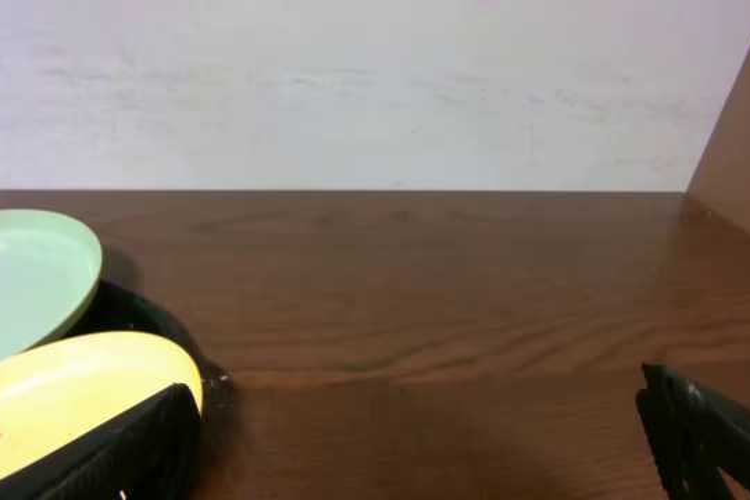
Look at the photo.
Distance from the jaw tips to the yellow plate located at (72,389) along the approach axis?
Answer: Approximately 14.2 centimeters.
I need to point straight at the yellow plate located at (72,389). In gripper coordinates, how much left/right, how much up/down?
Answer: Shift 20.8 centimeters to the left and 12.3 centimeters down.
